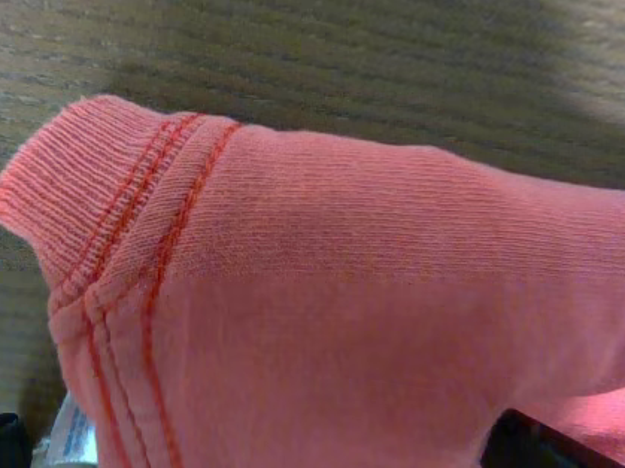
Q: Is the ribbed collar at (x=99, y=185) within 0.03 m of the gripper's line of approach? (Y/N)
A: N
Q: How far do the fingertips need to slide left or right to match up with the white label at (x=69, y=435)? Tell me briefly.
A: From here, 0.036 m to the left.
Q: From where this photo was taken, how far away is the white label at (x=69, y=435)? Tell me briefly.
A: Roughly 0.095 m.
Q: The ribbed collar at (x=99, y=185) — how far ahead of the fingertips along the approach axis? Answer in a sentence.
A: It's 0.010 m.
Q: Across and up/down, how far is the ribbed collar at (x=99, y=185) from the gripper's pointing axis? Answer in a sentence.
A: Shift 0.026 m to the left and 0.048 m up.
